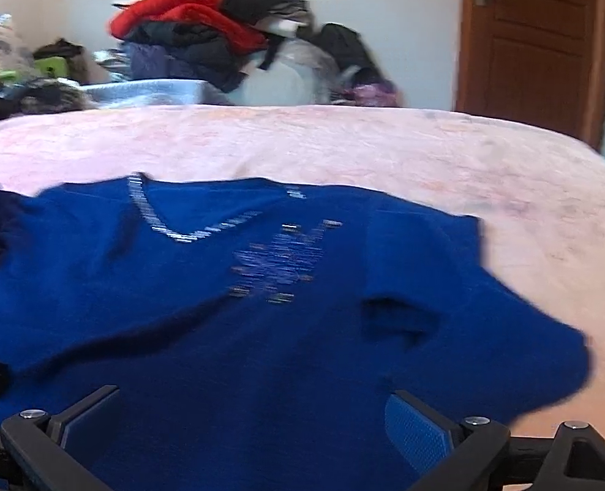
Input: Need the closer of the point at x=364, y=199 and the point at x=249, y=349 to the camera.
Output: point at x=249, y=349
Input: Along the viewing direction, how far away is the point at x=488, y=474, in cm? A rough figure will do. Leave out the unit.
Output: 7
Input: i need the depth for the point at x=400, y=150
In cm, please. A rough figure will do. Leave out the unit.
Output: 61
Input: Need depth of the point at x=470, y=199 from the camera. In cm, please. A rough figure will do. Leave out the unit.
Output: 46
